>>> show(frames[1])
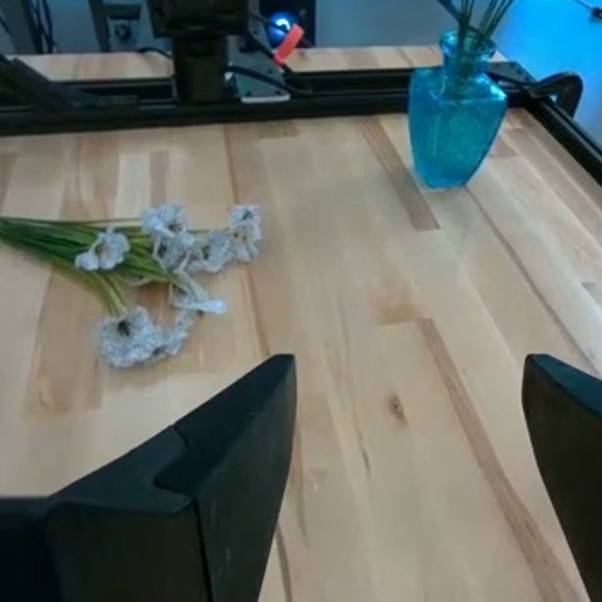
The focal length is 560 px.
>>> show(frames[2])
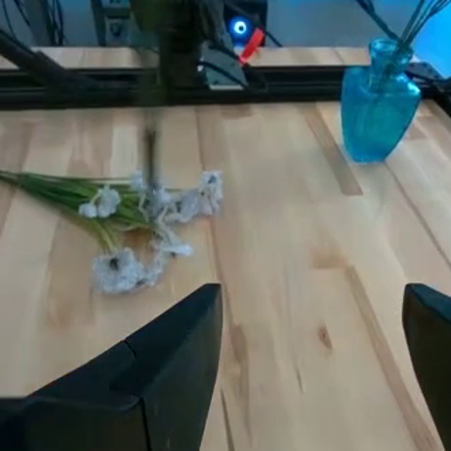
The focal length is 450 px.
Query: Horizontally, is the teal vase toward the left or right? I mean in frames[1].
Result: Right.
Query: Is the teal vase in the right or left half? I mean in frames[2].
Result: Right.
